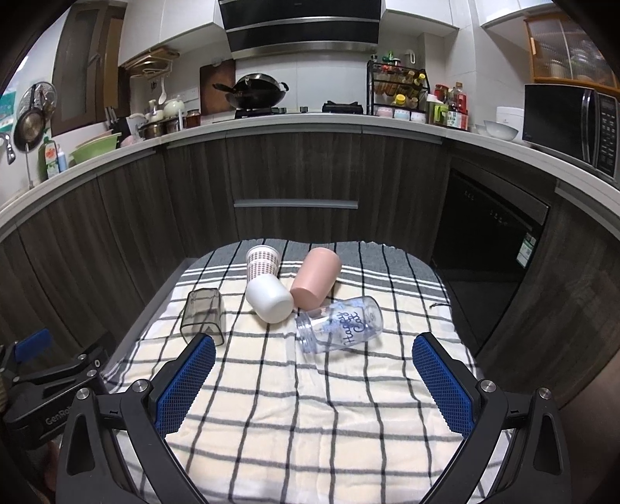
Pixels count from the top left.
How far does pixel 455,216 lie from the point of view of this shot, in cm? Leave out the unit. 84.4
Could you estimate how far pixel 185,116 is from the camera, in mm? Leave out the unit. 1181
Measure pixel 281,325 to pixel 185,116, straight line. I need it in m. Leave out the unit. 1.555
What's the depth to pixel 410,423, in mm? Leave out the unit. 240
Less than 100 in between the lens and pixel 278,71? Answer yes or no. yes
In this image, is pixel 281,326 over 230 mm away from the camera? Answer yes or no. yes
